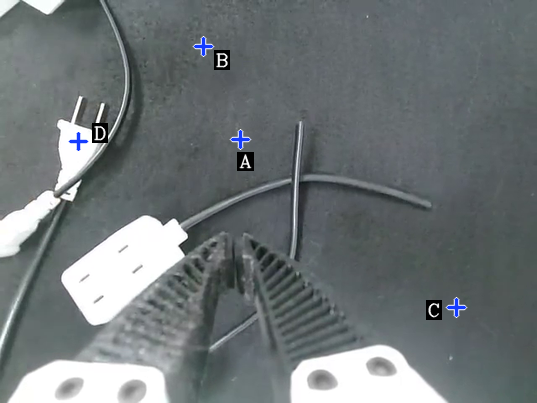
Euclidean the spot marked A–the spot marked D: 84 millimetres
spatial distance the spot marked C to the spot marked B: 182 millimetres
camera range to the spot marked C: 178 millimetres
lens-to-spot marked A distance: 197 millimetres
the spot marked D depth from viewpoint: 198 millimetres
